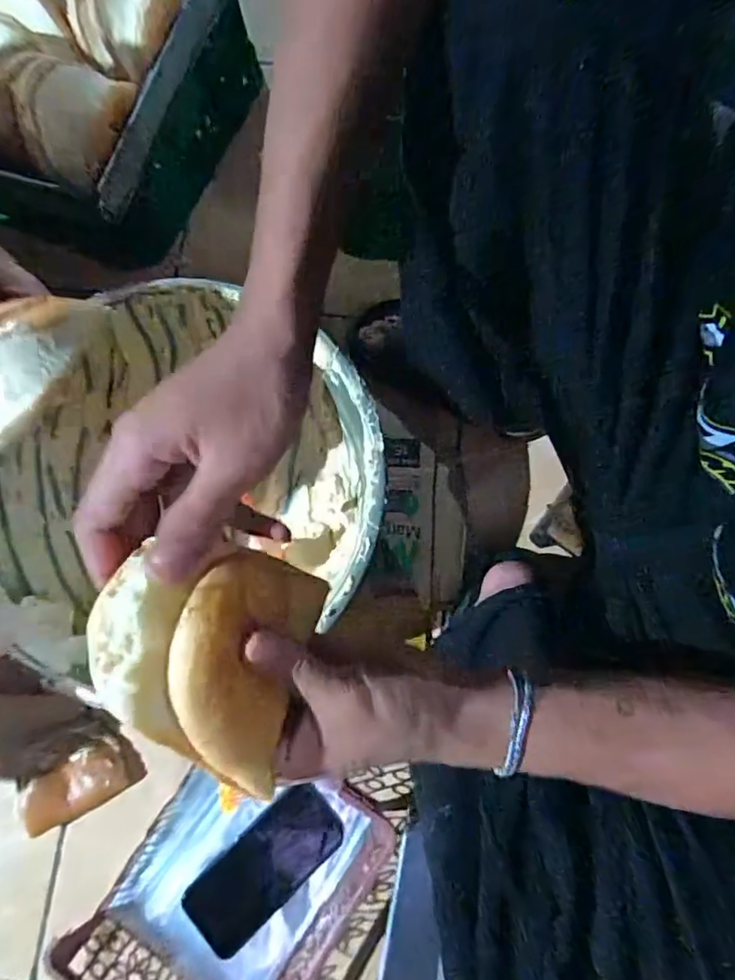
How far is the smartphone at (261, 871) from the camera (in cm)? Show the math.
Edge pixels: (199, 933), (328, 803)
True size parallel to the image plane ≈ 20.4 cm
Size in pixels = √((328 − 199)² + (933 − 803)²) = 183 px
Focal length ≈ 540 px
Distance = focal length × true size / size in pixels = 540 × 20.4 / 183 = 60.2 cm
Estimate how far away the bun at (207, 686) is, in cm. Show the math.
Edge pixels: (248, 548), (192, 762)
True size parallel to the image plane ≈ 10.2 cm
Size in pixels = √((248 − 192)² + (762 − 548)²) = 221 px
Distance = focal length × true size / size in pixels = 540 × 10.2 / 221 = 24.9 cm
